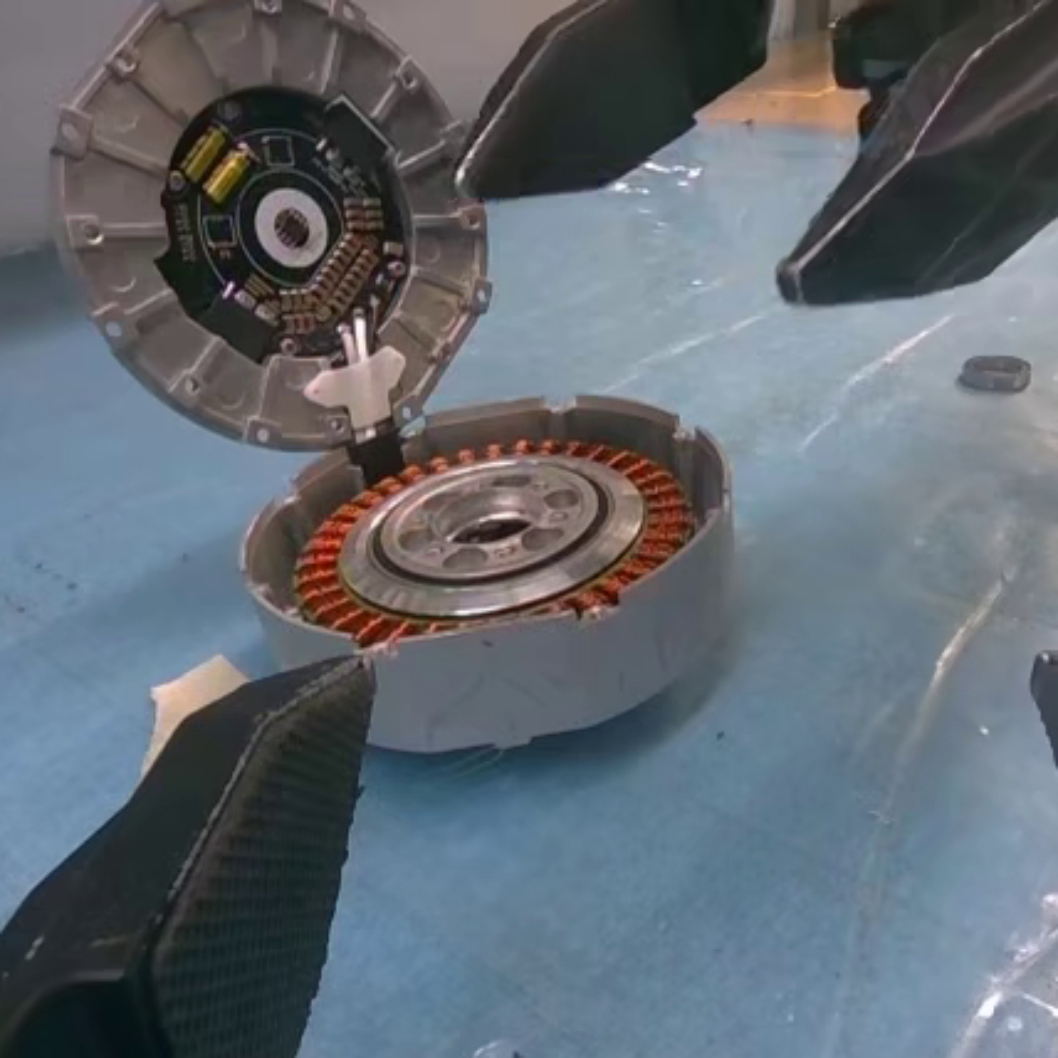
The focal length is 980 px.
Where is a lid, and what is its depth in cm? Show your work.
Location: (265, 208)
Endpoints: (55, 224), (485, 224)
Size in pixels = 485 - 55 = 430 px
True size ~ 8.7 cm
Distance = focal length * true size / size in pixels = 980 * 8.7 / 430 = 19.8 cm
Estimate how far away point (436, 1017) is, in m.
0.140
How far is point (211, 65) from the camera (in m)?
0.185
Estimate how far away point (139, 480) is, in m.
0.295
